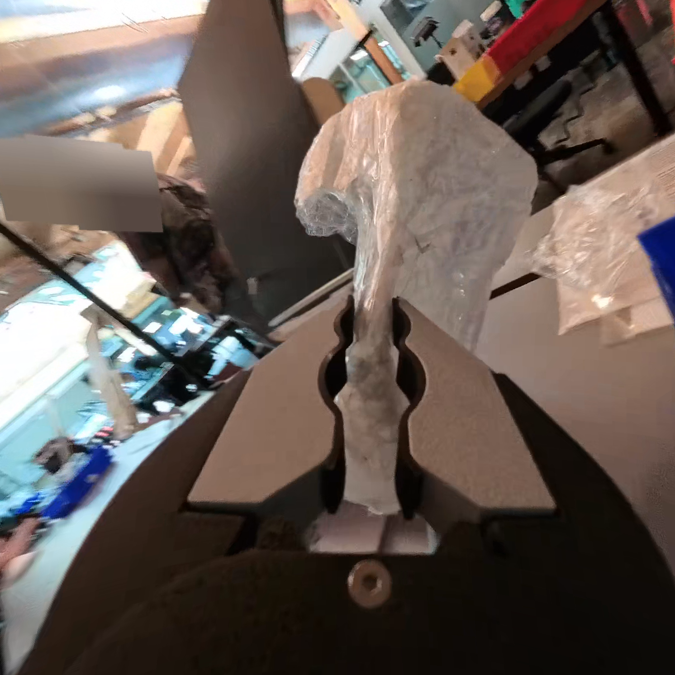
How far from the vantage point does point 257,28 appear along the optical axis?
42.9 centimetres

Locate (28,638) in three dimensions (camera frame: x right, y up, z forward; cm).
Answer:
(-63.0, -62.4, 84.3)

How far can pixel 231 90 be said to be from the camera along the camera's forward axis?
1.637 ft

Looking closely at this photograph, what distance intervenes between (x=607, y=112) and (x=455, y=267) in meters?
3.135

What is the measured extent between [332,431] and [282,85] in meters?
0.456

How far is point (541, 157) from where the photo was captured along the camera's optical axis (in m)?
1.983

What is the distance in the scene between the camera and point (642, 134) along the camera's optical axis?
5.749 ft

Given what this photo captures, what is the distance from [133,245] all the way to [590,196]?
51.75 inches

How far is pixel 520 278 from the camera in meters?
0.433

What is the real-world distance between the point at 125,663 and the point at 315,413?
47 mm

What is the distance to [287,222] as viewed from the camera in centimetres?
47.5

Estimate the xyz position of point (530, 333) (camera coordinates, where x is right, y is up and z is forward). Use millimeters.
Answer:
(200, 4, 352)

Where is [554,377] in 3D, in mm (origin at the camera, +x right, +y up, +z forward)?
(188, -33, 293)

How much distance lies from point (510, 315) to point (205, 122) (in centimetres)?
52.7

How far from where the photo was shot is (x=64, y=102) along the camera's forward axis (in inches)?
111.04

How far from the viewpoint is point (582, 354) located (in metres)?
0.288

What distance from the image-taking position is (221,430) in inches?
3.18
